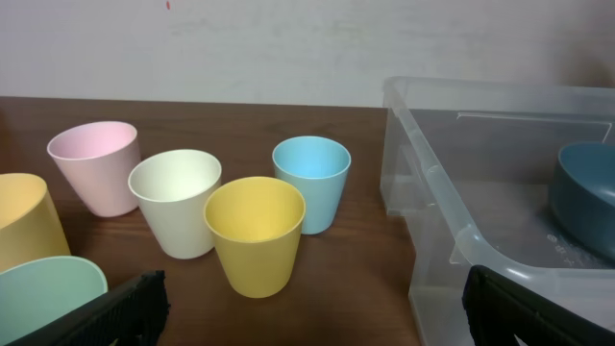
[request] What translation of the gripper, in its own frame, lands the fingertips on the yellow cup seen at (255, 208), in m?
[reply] left 0.048, down 0.078, forward 0.166
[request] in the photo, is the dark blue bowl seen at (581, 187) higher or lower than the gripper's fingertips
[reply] higher
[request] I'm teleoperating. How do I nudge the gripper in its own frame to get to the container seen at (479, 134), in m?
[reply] right 0.205, down 0.050, forward 0.288
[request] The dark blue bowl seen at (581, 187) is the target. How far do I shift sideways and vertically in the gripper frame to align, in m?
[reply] right 0.265, down 0.072
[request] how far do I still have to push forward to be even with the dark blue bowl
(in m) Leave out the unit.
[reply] 0.193
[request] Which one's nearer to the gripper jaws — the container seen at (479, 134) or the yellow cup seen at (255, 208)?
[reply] yellow cup
